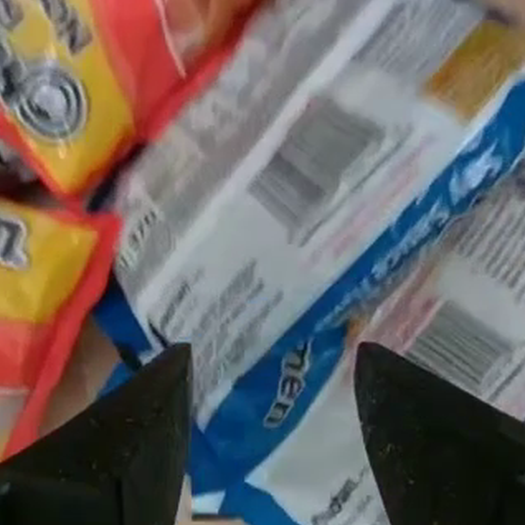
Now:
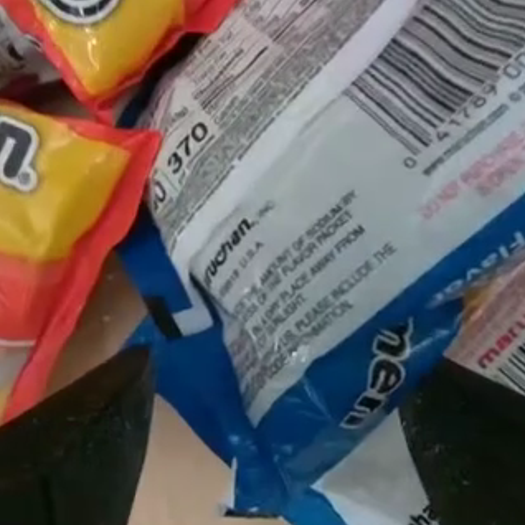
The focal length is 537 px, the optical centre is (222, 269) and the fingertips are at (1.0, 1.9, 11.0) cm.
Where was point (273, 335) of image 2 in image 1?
[209, 363]
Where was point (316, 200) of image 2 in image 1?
[231, 267]
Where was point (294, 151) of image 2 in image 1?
[216, 231]
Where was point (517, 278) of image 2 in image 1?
[394, 309]
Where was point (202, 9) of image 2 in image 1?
[147, 123]
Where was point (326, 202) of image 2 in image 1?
[238, 268]
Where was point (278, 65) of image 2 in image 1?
[204, 168]
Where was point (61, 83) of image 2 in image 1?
[39, 182]
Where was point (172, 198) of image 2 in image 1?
[133, 269]
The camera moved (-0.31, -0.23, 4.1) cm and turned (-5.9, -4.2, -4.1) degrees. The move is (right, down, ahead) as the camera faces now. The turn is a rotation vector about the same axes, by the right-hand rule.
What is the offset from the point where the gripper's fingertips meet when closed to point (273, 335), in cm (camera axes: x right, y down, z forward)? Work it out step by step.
Match in image 1: (209, 363)
Lens distortion: small
Corrected for the turn = (209, 363) rotated by (5.9, 4.2, 4.1) degrees = (244, 307)
Disparity in x = 244 − 273 = -29 px
Pixels from centre = 244 − 222 = 22 px
Depth = (focal length × move right − pixels from centre × move ahead) / disparity = (537 × (-0.31) − 22 × 4.1) / (-29) = (-166.47 − 90.2) / (-29) = -256.67 / (-29) = 8.9 cm
Right of the camera = (x − centre x) × depth / focal length = (273 − 222) × 8.9 / 537 = 0.8 cm
Down from the camera = (y − centre y) × depth / focal length = (335 − 269) × 8.9 / 537 = 1.1 cm
From the fingertips = (right, down, depth) − fingertips = (0.8, 1.1, 8.9) − (1.0, 1.9, 11.0) = (-0.2, -0.8, -2.1) cm
If I closed now, would that point be between the fingertips? maybe
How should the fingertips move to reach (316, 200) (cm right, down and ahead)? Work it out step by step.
Match in image 1: (231, 267)
Lens distortion: small
Corrected for the turn = (231, 267) rotated by (5.9, 4.2, 4.1) degrees = (273, 213)
Disparity in x = 273 − 316 = -43 px
Pixels from centre = 273 − 222 = 51 px
Depth = (focal length × move right − pixels from centre × move ahead) / disparity = (537 × (-0.31) − 51 × 4.1) / (-43) = (-166.47 − 209.1) / (-43) = -375.57 / (-43) = 8.7 cm
Right of the camera = (x − centre x) × depth / focal length = (316 − 222) × 8.7 / 537 = 1.5 cm
Down from the camera = (y − centre y) × depth / focal length = (200 − 269) × 8.7 / 537 = -1.1 cm
From the fingertips = (right, down, depth) − fingertips = (1.5, -1.1, 8.7) − (1.0, 1.9, 11.0) = (0.5, -3.0, -2.3) cm
If I closed now, would that point be between the fingertips? no
